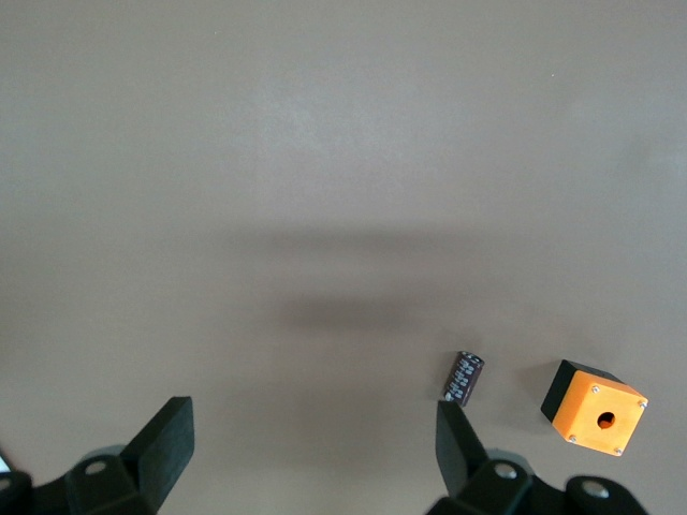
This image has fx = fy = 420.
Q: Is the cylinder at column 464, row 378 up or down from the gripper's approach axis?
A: down
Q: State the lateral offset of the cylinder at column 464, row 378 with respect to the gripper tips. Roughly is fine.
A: right by 16 cm
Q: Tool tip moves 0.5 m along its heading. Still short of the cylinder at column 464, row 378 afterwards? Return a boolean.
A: false
